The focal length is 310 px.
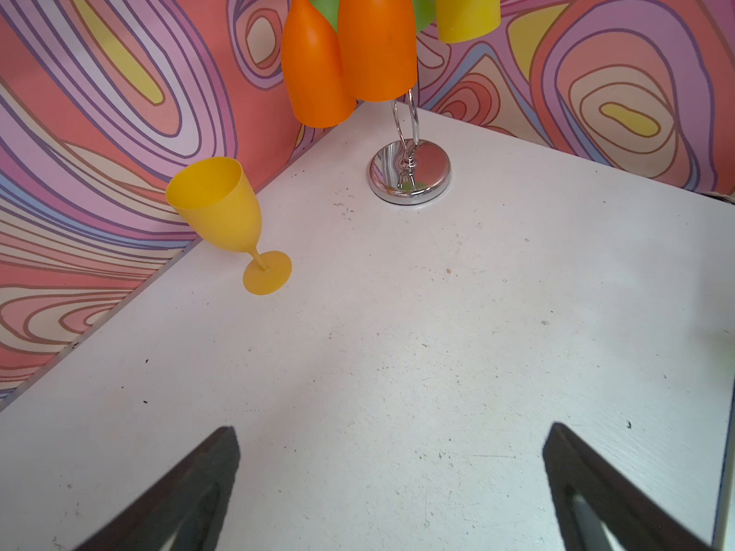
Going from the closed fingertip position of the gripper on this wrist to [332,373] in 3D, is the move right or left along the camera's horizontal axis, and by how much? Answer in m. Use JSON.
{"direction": "left", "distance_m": 0.047}

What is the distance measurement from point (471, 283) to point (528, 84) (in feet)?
1.299

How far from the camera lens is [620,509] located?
6.2 cm

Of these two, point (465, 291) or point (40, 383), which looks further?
point (40, 383)

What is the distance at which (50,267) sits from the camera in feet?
1.459

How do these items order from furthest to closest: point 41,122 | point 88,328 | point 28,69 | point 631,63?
point 88,328 > point 631,63 > point 41,122 > point 28,69

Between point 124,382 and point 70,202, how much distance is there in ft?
0.771

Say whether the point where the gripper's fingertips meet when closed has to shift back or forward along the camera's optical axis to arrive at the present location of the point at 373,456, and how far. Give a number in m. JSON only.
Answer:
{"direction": "forward", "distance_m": 0.236}

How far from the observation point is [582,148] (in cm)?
56.0

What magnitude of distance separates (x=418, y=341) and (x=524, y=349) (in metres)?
0.126

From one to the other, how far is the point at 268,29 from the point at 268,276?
0.393 metres

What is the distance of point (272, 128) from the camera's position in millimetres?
605

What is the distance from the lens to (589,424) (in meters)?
0.310

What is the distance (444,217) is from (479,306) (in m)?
0.156

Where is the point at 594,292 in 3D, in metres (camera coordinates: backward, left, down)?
(-0.382, -0.295, 0.021)

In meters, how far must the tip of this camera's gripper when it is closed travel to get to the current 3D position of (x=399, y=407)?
0.274

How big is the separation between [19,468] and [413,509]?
0.460 m

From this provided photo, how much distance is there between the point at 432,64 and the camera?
0.650 meters

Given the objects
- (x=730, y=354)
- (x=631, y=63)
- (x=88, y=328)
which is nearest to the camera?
(x=730, y=354)

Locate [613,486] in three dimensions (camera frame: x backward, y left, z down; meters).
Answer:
(-0.066, -0.055, 0.044)

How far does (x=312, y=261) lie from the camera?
0.484m

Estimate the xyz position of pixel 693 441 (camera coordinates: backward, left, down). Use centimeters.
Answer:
(-28.7, -32.3, 15.3)

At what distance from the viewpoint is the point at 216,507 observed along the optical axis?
0.288ft

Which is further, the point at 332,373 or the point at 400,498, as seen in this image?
the point at 332,373

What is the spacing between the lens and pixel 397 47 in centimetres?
29.6

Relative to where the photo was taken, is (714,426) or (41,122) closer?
(714,426)

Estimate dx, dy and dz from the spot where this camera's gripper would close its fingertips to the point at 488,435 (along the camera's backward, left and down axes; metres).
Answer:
(-0.227, -0.123, 0.109)
